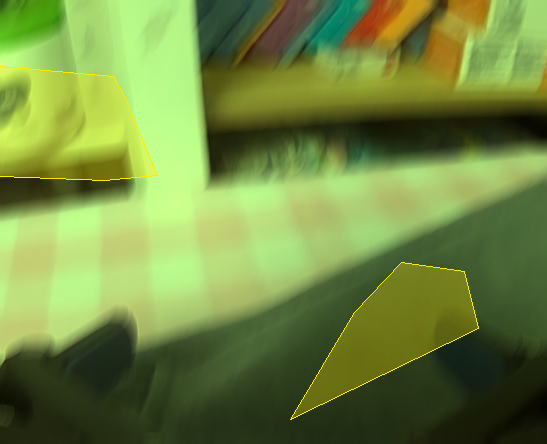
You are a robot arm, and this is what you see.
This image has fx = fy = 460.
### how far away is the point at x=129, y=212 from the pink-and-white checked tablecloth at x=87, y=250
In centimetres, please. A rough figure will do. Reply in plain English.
The vector from the pink-and-white checked tablecloth at x=87, y=250 to the point at x=129, y=212 has a length of 3 centimetres.

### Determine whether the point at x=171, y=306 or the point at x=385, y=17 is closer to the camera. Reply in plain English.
When the point at x=171, y=306 and the point at x=385, y=17 are compared by distance to the camera, the closer is the point at x=171, y=306.

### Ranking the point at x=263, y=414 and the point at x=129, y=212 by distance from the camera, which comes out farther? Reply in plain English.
Between the point at x=263, y=414 and the point at x=129, y=212, the one lying at greater depth is the point at x=129, y=212.

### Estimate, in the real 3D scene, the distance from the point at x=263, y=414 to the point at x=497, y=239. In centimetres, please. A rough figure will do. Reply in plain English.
The 3D distance between the point at x=263, y=414 and the point at x=497, y=239 comes to 16 centimetres.

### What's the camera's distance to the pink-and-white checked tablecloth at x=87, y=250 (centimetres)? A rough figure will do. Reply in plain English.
The pink-and-white checked tablecloth at x=87, y=250 is at a depth of 23 centimetres.

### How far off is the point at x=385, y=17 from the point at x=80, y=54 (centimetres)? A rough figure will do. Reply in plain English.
distance from the point at x=80, y=54 to the point at x=385, y=17 is roughly 22 centimetres

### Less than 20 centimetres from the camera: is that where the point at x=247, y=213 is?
no

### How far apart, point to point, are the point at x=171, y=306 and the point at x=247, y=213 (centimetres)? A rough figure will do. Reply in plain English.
The Euclidean distance from the point at x=171, y=306 to the point at x=247, y=213 measures 7 centimetres.

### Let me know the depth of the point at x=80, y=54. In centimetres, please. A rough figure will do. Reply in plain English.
The distance between the lens and the point at x=80, y=54 is 28 centimetres.

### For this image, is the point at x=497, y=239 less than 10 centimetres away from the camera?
no

